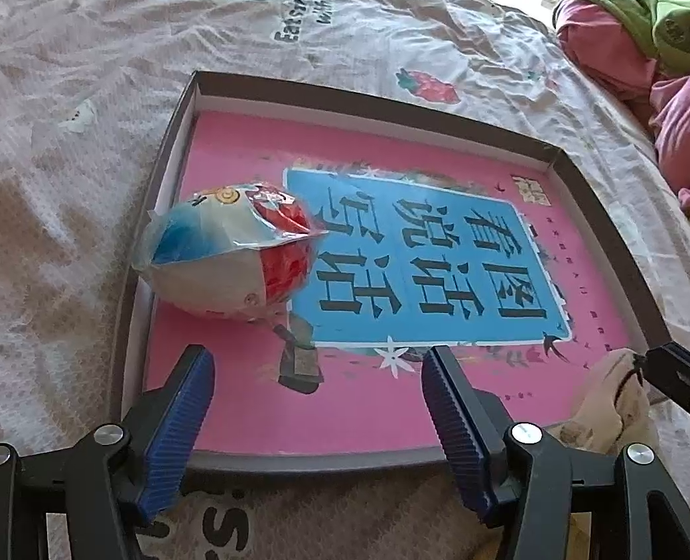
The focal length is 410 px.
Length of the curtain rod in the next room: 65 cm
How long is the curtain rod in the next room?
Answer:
The curtain rod in the next room is 65 cm long.
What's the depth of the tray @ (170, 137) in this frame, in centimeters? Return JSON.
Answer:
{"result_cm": 18.5}
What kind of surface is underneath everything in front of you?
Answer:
A pale, wrinkled printed cloth
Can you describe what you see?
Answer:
I see a ball in clear plastic wrapping on a pink and blue sheet with Chinese characters, inside a shallow dark-rimmed tray, with my gripper's jaws in front.
